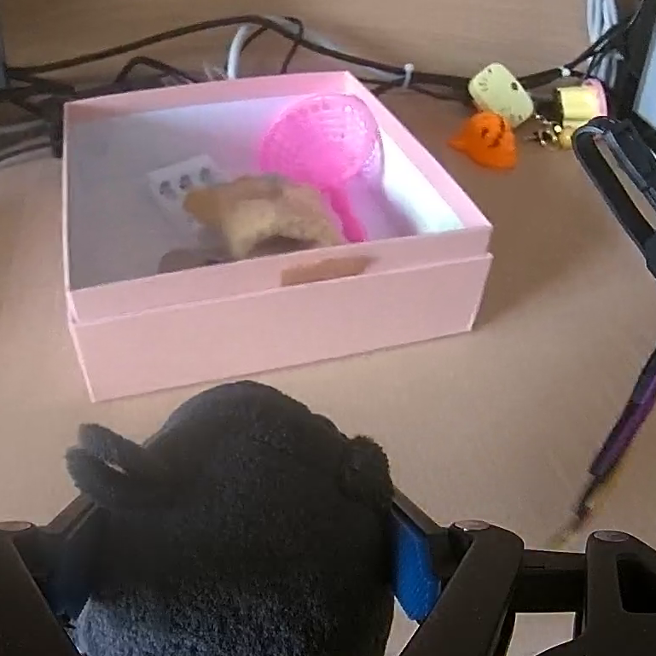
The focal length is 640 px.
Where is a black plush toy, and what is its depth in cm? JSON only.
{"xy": [238, 513], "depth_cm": 11.0}
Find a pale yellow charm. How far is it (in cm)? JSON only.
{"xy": [501, 95], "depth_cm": 47.5}
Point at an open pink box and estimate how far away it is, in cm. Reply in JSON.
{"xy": [281, 325], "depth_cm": 29.0}
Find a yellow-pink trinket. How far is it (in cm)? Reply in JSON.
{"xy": [579, 103], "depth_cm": 47.0}
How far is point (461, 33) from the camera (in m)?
0.49
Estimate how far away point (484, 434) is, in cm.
28.1
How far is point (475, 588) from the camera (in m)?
0.08
